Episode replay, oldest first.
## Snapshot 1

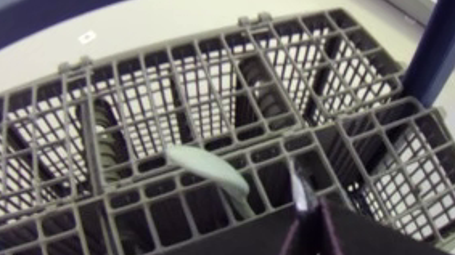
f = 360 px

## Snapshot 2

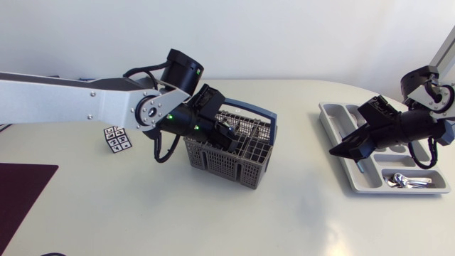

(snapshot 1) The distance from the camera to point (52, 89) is 0.17 metres.
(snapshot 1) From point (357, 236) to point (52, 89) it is 0.16 metres.
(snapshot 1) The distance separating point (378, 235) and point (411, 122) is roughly 0.11 metres.
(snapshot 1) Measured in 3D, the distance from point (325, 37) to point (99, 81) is 0.12 metres.
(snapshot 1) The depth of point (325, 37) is 0.19 metres.
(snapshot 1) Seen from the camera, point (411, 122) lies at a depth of 0.16 metres.
